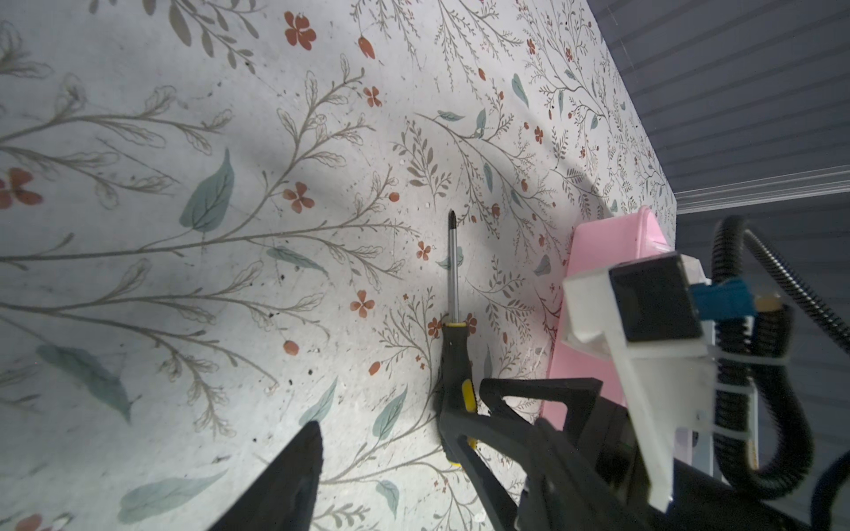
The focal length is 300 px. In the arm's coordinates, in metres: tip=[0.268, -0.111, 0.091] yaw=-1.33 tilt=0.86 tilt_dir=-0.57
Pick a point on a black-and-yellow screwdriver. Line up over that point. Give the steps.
Black-and-yellow screwdriver: pixel (456, 391)
Where the gripper would land: (323, 382)
Error right in the image ≈ 0.080 m
Error up in the image ≈ -0.017 m
Image right, in the arm's axes = (cos(yaw), sin(yaw)) = (cos(-1.33), sin(-1.33)) = (0.238, -0.971)
Image up, in the arm's axes = (-sin(yaw), cos(yaw)) = (0.971, 0.238)
Move = error right × image right + error up × image up = 0.080 × (0.238, -0.971) + (-0.017) × (0.971, 0.238) = (0.003, -0.082) m
Goal = tip + move = (0.268, -0.111) + (0.003, -0.082) = (0.271, -0.193) m
Length of the move = √(0.003² + (-0.082)²) = 0.082 m
Lined up already (within 0.02 m)? 0.082 ≥ 0.02, so no
